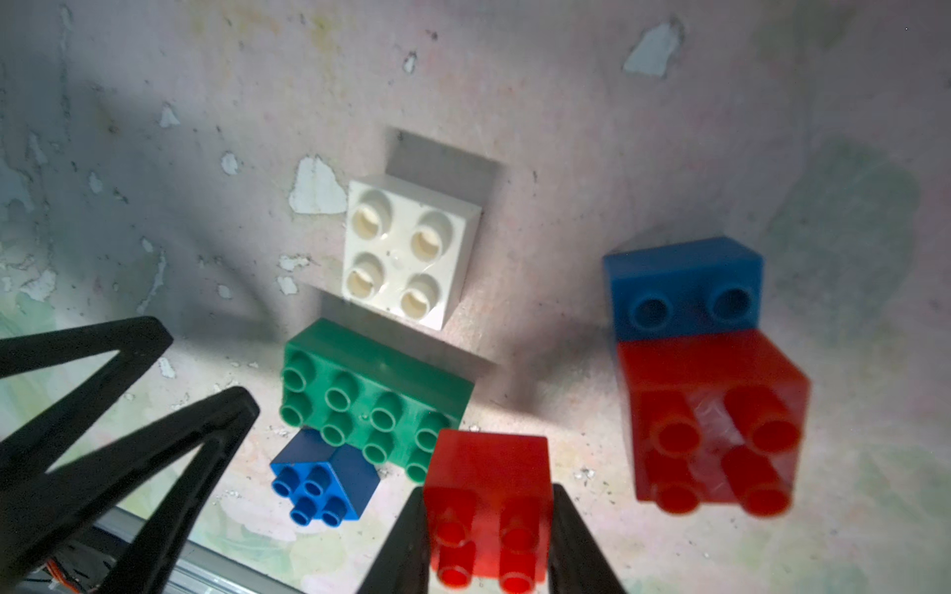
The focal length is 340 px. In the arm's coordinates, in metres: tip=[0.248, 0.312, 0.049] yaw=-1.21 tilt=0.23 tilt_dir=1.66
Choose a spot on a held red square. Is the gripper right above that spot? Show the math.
Held red square: pixel (489, 463)
Going straight down, the gripper lands at: (479, 495)
Error right in the picture ≈ 0.002 m
Error up in the picture ≈ 0.012 m
Picture right, in the arm's axes = (cos(yaw), sin(yaw)) = (cos(-1.21), sin(-1.21)) = (0.353, -0.936)
Picture up, in the arm's axes = (-sin(yaw), cos(yaw)) = (0.936, 0.353)
Move = error right × picture right + error up × picture up = 0.002 × (0.353, -0.936) + 0.012 × (0.936, 0.353) = (0.012, 0.002) m
New position = tip + move = (0.248, 0.312) + (0.012, 0.002) = (0.260, 0.314) m
Length of the move = √(0.012² + 0.002²) = 0.012 m
Lined up (within 0.02 m)? 0.012 < 0.02, so yes
